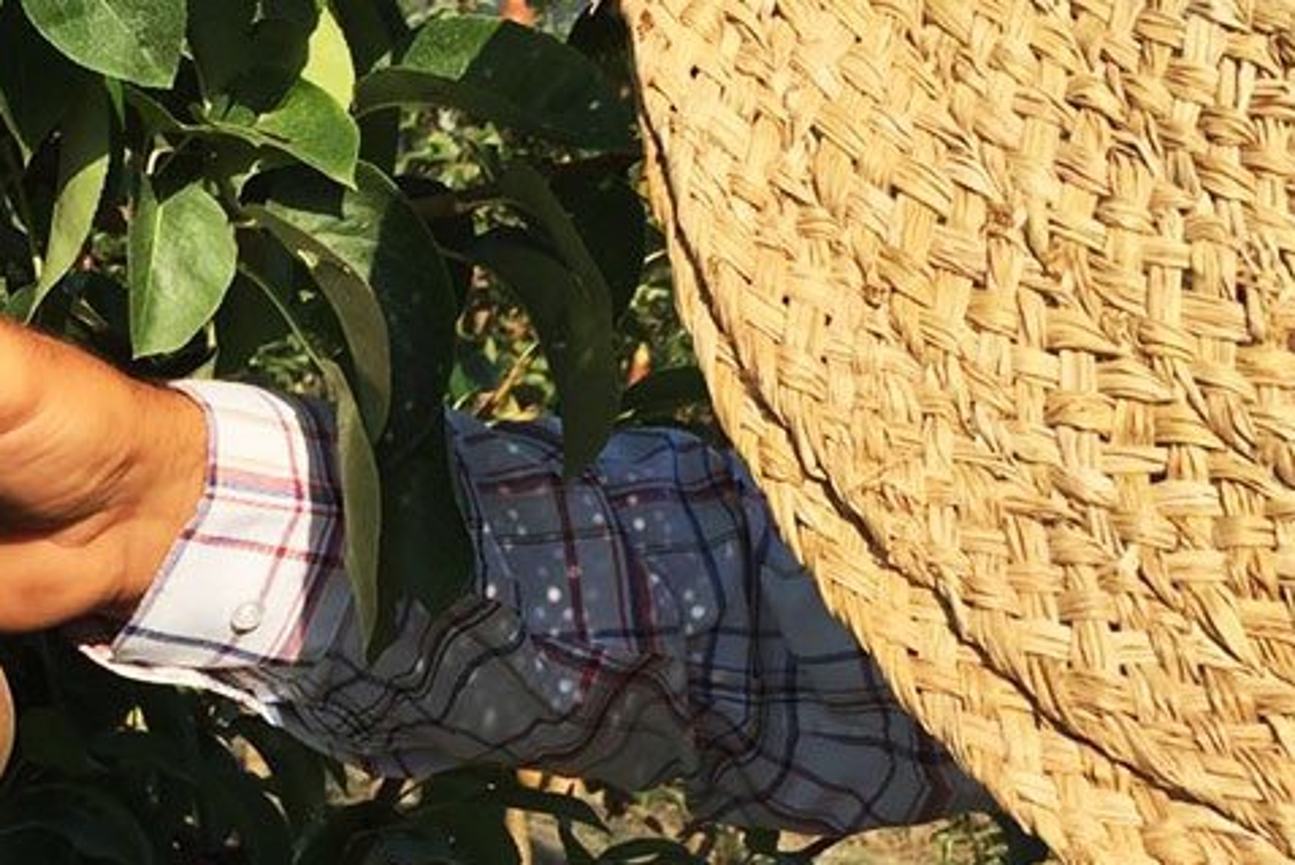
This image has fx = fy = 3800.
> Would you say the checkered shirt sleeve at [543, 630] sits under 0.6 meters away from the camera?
no
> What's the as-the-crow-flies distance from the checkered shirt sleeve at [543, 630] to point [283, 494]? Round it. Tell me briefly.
The Euclidean distance from the checkered shirt sleeve at [543, 630] to point [283, 494] measures 0.12 meters.
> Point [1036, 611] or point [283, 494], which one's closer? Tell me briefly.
Between point [283, 494] and point [1036, 611], the lens is nearest to point [1036, 611].
